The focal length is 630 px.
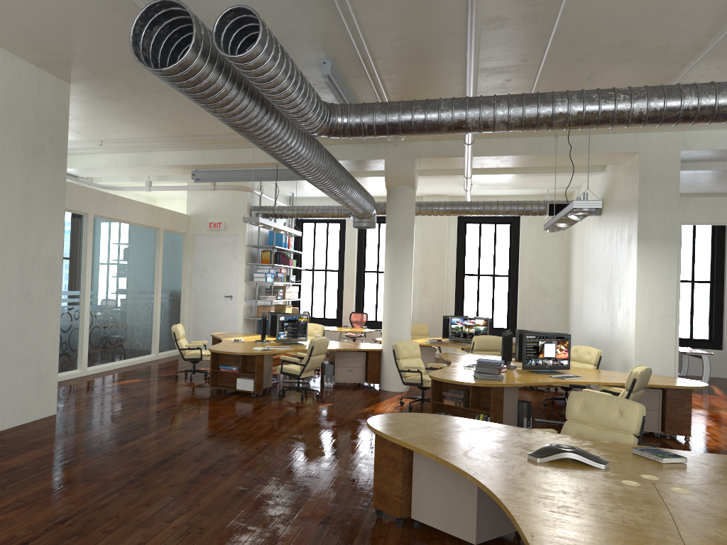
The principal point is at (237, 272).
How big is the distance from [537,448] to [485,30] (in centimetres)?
404

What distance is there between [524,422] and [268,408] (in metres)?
3.49

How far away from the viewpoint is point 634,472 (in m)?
4.01

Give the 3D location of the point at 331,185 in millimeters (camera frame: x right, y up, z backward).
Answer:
(1407, 1309, -9479)

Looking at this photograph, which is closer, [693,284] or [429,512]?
[429,512]

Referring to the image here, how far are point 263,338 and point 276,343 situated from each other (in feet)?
1.07

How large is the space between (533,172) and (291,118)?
8953mm

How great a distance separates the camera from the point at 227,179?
41.8 feet

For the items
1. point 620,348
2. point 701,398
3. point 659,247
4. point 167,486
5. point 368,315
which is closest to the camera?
point 167,486

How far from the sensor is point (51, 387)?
8302 millimetres

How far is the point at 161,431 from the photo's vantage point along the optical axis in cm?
766

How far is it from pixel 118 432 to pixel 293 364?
381 cm

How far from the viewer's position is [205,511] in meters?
5.08

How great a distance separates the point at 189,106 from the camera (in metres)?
9.37

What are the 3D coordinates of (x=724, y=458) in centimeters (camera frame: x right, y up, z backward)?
(345, -132, -446)

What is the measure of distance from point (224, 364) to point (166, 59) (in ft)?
21.3

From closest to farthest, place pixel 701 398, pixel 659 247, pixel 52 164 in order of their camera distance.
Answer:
pixel 52 164 → pixel 659 247 → pixel 701 398

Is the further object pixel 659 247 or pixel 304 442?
pixel 659 247

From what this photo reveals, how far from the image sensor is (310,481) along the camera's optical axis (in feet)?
19.5

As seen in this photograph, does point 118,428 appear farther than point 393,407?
No

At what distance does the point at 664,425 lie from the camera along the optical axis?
8.32 metres

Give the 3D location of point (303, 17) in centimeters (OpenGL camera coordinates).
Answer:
(64, 246, -608)

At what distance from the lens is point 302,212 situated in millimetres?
15211
